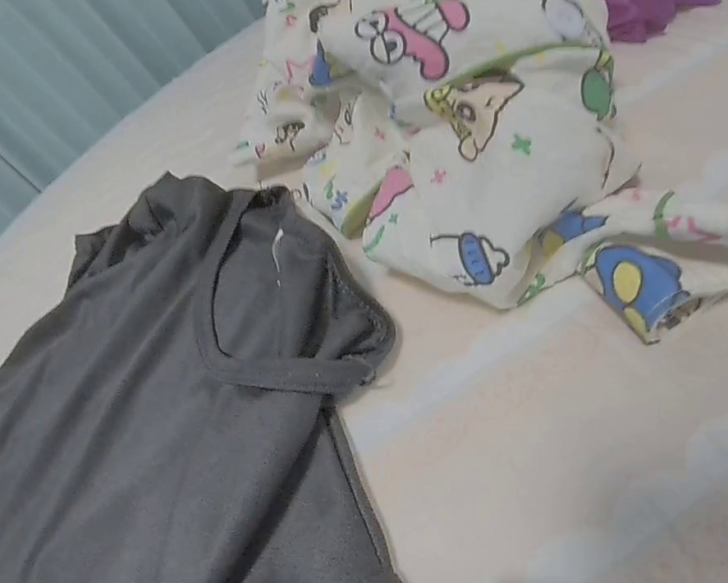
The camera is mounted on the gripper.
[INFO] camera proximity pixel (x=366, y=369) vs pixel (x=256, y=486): pixel (x=256, y=486)
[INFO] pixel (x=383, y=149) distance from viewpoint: 21.6 centimetres
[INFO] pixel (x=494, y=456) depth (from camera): 12.9 centimetres
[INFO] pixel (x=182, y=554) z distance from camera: 12.8 centimetres
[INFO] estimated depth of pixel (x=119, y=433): 18.7 centimetres
